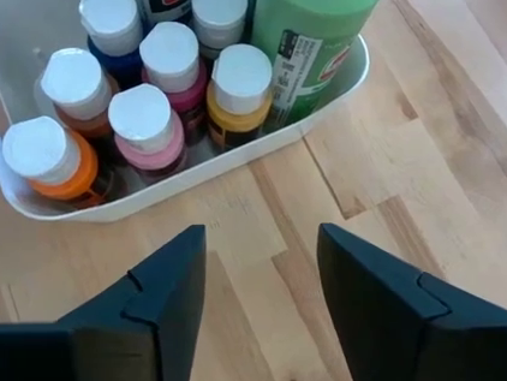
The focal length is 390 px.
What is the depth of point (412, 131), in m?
0.285
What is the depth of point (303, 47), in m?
0.168
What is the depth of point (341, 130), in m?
0.283
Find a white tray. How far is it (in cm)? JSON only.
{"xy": [12, 17], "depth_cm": 22.5}
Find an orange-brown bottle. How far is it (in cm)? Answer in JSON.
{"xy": [49, 155], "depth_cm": 16.3}
